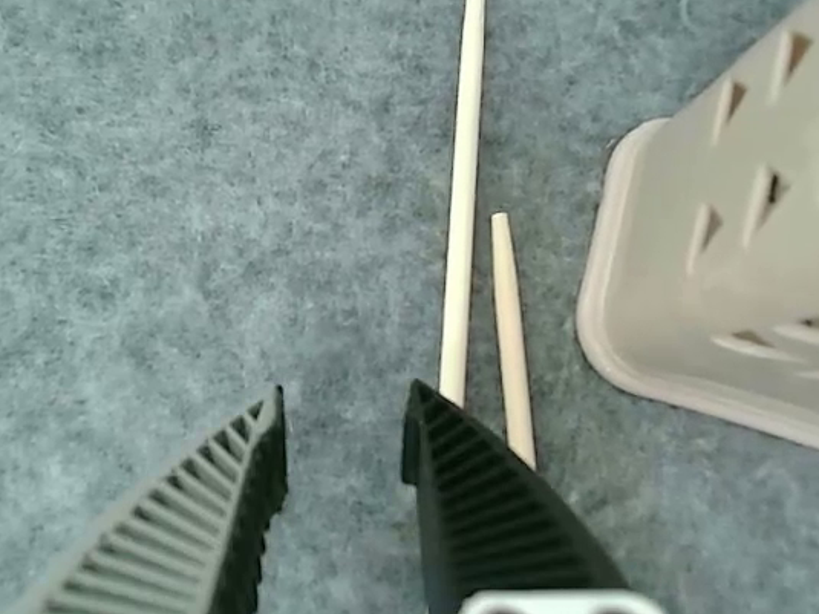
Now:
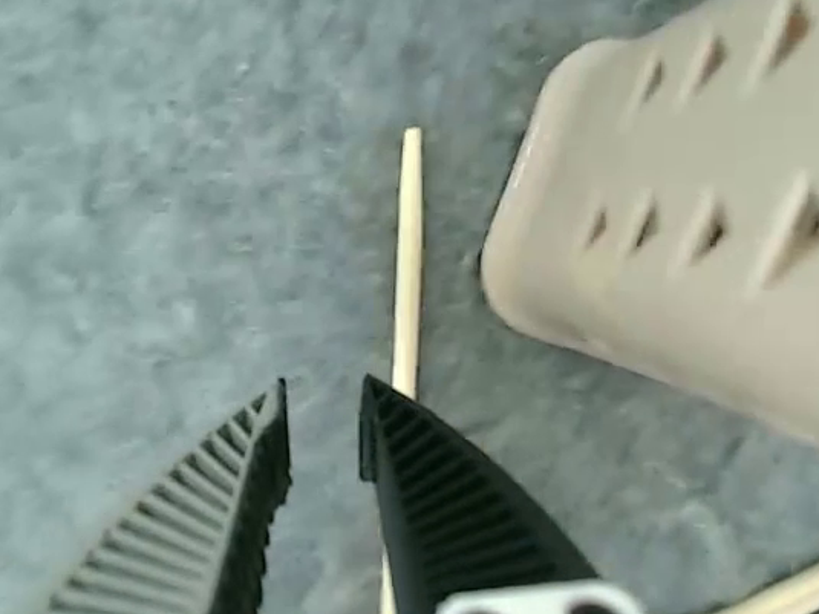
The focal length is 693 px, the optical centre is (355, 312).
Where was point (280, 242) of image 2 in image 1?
[387, 315]
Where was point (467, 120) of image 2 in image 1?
[551, 196]
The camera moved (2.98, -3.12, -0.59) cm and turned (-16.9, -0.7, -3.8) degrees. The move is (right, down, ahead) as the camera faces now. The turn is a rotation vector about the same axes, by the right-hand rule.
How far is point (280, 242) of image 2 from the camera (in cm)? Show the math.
Same point in image 1: (387, 315)
Lens distortion: small
With the camera's turn undone = (387, 315) rotated by (16.9, 0.7, 3.8) degrees = (404, 107)
Parallax in y = 107 - 242 = -135 px
Pixels from centre = 107 - 312 = -205 px
Depth = (focal length × move down - pixels from centre × move ahead) / parallax = (693 × (-3.12) - (-205) × (-0.59)) / (-135) = (-2162.16 - 120.95) / (-135) = -2283.11 / (-135) = 16.9 cm
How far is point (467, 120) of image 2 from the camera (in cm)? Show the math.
Same point in image 1: (551, 196)
Lens distortion: small
With the camera's turn undone = (551, 196) rotated by (16.9, 0.7, 3.8) degrees = (595, -17)
Parallax in y = -17 - 120 = -137 px
Pixels from centre = -17 - 312 = -329 px
Depth = (focal length × move down - pixels from centre × move ahead) / parallax = (693 × (-3.12) - (-329) × (-0.59)) / (-137) = (-2162.16 - 194.11) / (-137) = -2356.27 / (-137) = 17.2 cm
